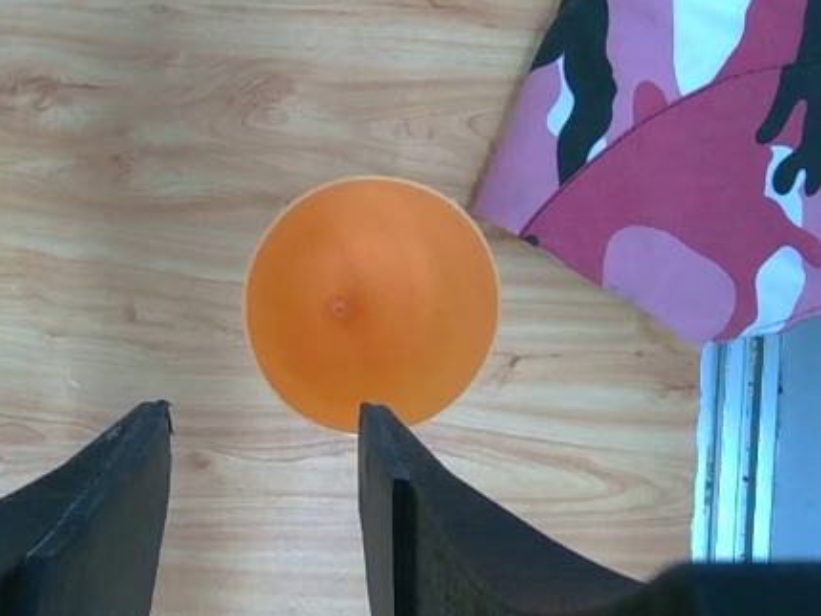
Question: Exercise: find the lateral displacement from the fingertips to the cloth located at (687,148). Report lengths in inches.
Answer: right 7.3 in

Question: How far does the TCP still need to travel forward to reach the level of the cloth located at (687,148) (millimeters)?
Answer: 219 mm

